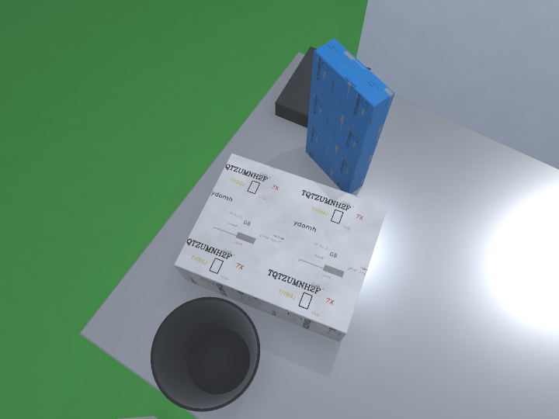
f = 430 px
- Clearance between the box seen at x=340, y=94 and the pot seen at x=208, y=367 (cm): 23 cm
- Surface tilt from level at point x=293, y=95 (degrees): 0°
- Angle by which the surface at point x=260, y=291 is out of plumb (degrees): 90°
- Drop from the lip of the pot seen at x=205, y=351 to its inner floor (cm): 10 cm
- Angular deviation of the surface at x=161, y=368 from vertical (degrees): 5°
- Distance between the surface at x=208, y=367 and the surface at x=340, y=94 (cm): 36 cm
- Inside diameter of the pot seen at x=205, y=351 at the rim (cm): 11 cm
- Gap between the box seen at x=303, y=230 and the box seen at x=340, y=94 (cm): 3 cm
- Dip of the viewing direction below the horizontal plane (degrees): 66°
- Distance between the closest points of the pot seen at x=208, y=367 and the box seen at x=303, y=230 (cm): 2 cm
